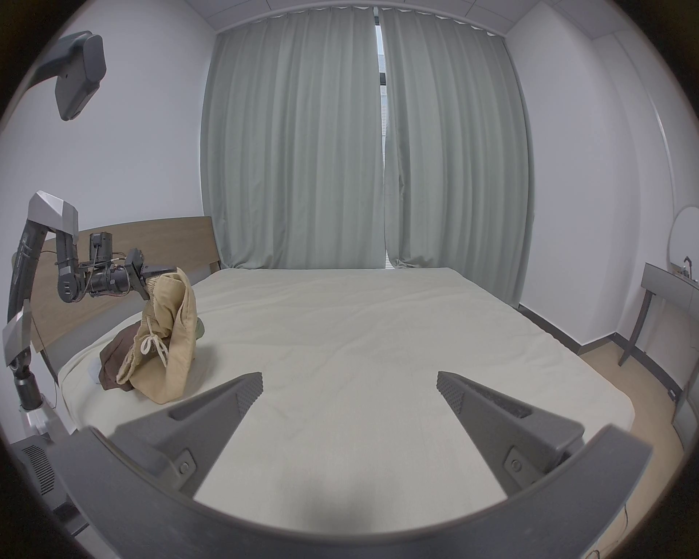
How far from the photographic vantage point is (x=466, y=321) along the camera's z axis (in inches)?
26.30

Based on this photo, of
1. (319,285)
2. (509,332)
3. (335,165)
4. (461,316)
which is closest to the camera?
(509,332)

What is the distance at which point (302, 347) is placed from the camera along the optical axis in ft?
1.830

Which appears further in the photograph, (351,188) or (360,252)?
(360,252)

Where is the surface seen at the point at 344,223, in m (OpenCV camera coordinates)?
(-0.037, -0.420, 1.378)

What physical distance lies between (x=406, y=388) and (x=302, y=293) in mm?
725

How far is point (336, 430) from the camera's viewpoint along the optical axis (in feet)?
1.003

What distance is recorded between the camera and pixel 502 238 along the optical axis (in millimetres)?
1292

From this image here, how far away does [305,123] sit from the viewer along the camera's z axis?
1.142 metres

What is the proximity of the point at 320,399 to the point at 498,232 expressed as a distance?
170.6 centimetres

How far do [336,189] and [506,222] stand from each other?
141.2 centimetres

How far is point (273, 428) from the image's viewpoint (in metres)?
0.300

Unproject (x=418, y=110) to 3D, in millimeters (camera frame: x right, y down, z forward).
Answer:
(500, -1233, 1040)

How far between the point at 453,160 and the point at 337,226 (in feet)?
3.389

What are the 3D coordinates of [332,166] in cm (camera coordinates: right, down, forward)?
(-12.0, -82.2, 124.3)

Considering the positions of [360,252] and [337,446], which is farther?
[360,252]

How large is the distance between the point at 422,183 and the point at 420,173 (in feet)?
0.254

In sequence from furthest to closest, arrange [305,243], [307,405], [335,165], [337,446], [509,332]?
[305,243] > [335,165] > [509,332] > [307,405] > [337,446]

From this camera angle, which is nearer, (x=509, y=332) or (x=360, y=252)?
(x=509, y=332)

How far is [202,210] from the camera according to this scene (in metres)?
1.316

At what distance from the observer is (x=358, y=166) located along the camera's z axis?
4.083 feet

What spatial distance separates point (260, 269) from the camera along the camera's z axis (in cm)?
148.0

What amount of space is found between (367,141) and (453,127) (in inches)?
26.92
